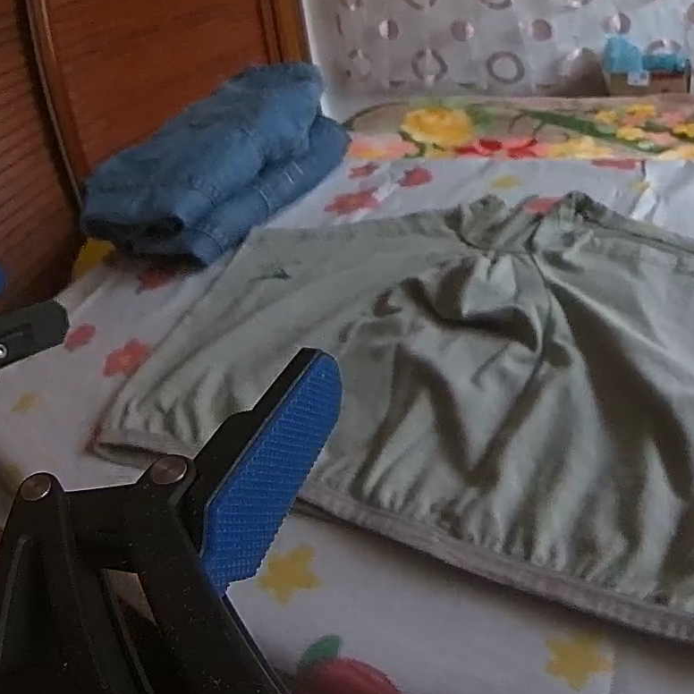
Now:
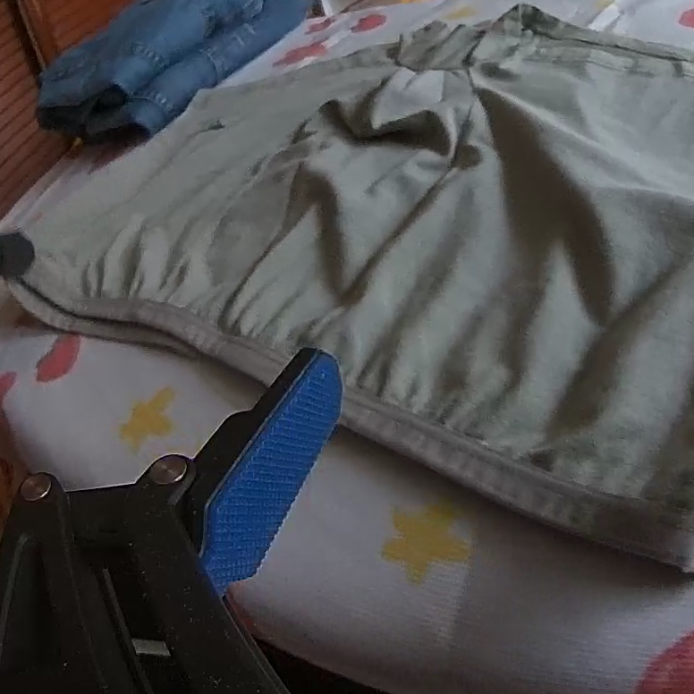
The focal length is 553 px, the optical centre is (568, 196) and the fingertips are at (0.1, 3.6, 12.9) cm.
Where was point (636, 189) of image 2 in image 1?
out of view
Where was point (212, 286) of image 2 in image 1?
[335, 456]
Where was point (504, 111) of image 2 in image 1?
[577, 308]
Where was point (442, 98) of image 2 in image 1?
[518, 290]
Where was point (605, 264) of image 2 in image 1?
[687, 456]
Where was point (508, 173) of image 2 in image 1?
[591, 371]
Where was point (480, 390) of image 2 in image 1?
[609, 553]
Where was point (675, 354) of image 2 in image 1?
out of view
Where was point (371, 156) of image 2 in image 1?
[464, 343]
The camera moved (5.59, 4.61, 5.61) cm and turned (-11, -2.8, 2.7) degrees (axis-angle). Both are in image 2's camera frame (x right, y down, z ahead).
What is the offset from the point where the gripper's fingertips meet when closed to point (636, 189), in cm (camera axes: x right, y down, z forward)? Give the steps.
Same point in image 1: out of view, so can't triangulate
Depth by eye ≈ 20.5 cm
Right of the camera = (x - centre x) × depth / focal length = (636 - 568) × 20.5 / 553 = 2.5 cm
Down from the camera = (y - centre y) × depth / focal length = (189 - 196) × 20.5 / 553 = -0.3 cm
From the fingertips = (right, down, depth) - fingertips = (2.5, -0.3, 20.5) - (0.1, 3.6, 12.9) = (2.4, -3.9, 7.6) cm
Between the fingers? no
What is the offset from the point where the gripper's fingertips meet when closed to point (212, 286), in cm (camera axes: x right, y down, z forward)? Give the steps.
Same point in image 1: (335, 456)
Lens distortion: too large to triangulate
Depth by eye ≈ 20.2 cm
Right of the camera ≈ -15.4 cm
Down from the camera ≈ 3.9 cm
From the fingertips = (right, down, depth) - fingertips = (-15.4, 3.9, 20.2) - (0.1, 3.6, 12.9) = (-15.5, 0.3, 7.3) cm
Between the fingers? no
